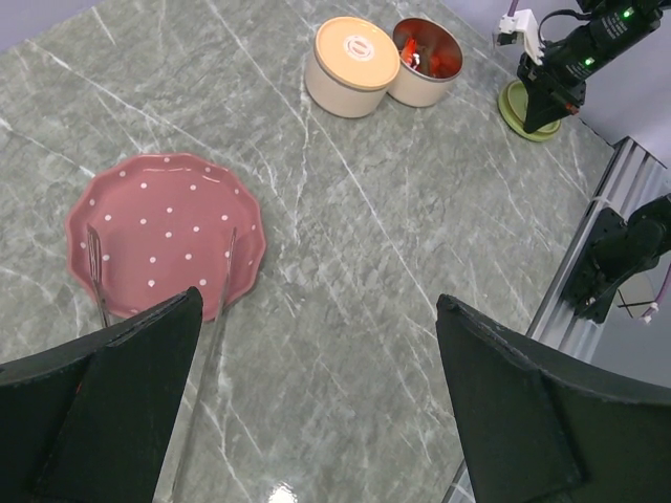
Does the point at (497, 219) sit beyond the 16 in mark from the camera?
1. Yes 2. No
1.

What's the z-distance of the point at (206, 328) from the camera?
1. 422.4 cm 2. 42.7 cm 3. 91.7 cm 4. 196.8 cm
2.

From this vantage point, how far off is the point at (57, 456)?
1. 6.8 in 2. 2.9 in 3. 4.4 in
2.

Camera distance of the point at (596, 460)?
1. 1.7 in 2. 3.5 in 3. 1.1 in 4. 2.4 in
4.

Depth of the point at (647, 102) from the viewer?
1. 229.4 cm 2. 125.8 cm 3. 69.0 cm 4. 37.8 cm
3.

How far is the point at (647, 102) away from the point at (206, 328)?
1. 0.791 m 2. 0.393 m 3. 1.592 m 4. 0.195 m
1.

